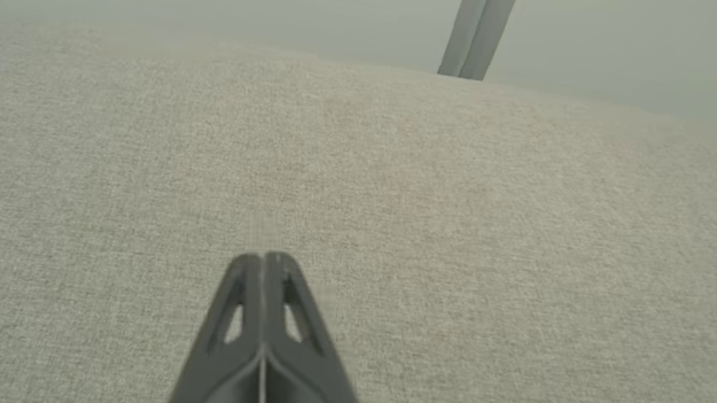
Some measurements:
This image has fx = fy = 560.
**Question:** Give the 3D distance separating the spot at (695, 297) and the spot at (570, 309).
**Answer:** 7.1 centimeters

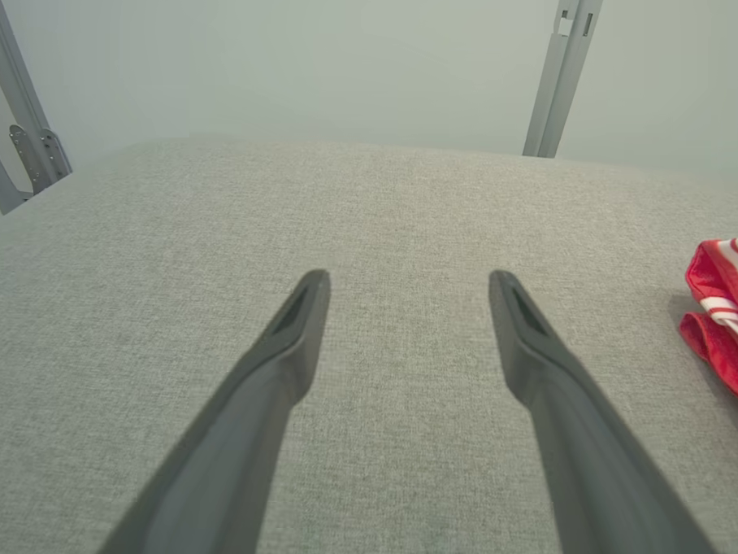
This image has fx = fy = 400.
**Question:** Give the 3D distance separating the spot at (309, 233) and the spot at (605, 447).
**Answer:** 25.1 centimeters

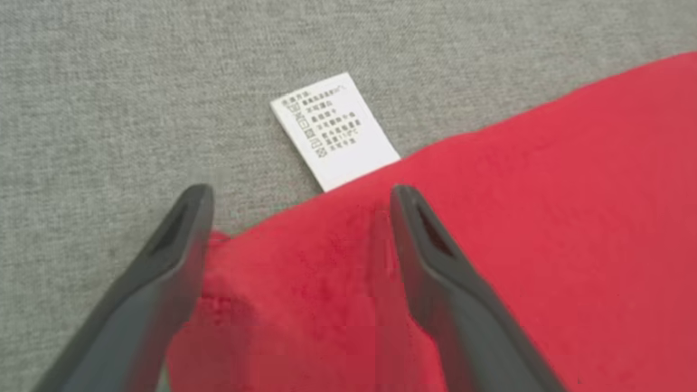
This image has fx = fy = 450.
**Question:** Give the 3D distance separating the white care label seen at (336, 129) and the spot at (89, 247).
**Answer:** 6.9 centimeters

